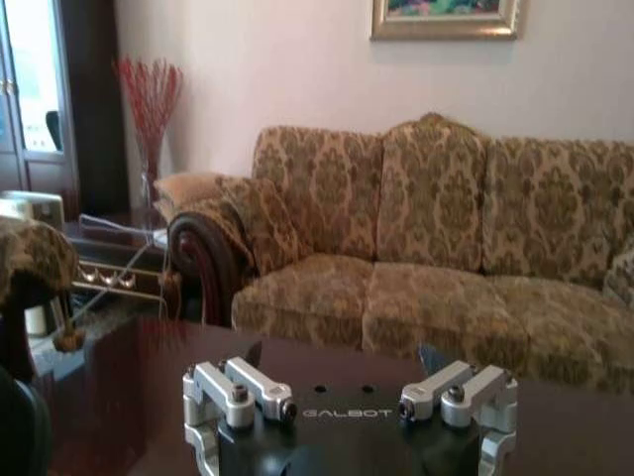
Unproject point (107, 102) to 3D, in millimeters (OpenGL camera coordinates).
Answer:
(-1511, 742, -2270)

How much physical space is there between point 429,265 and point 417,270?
155 millimetres

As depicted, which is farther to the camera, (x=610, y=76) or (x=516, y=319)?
(x=610, y=76)

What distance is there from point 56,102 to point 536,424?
107.51 inches

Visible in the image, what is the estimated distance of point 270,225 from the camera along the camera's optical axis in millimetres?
1515

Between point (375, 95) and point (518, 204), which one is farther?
point (375, 95)

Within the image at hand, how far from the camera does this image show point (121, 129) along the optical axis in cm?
239.5

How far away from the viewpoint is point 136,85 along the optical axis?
2.10m

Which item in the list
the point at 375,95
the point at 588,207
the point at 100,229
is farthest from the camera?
the point at 375,95

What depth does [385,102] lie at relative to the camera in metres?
2.00

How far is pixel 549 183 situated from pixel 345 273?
1.05 m

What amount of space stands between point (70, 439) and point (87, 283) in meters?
1.29

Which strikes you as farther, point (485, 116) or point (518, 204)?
point (485, 116)

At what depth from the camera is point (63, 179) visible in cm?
211.5

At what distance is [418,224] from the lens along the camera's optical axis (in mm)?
1712

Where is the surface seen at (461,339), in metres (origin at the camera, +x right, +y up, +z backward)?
(0.487, -0.252, -1.110)

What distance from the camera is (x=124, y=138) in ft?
7.98

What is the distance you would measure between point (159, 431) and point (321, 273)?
3.127 ft

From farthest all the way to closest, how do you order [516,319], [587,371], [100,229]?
[100,229] → [516,319] → [587,371]

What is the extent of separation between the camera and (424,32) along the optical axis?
6.201ft

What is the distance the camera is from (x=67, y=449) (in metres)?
0.54

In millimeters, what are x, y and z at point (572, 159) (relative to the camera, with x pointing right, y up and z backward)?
(1219, 301, -1548)

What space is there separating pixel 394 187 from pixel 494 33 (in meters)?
0.87
